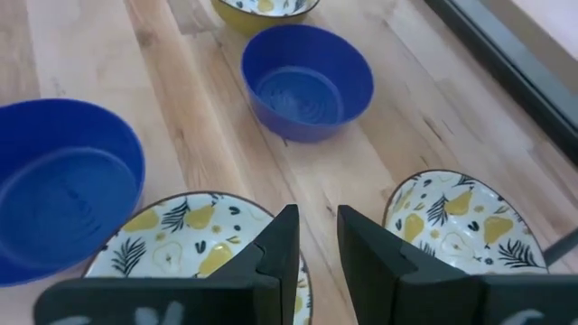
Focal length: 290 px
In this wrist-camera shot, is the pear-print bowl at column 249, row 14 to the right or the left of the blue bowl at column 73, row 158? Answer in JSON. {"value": "right"}
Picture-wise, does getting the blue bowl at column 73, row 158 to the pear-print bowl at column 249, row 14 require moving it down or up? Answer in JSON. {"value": "up"}
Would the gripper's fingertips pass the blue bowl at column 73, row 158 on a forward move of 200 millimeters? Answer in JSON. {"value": true}
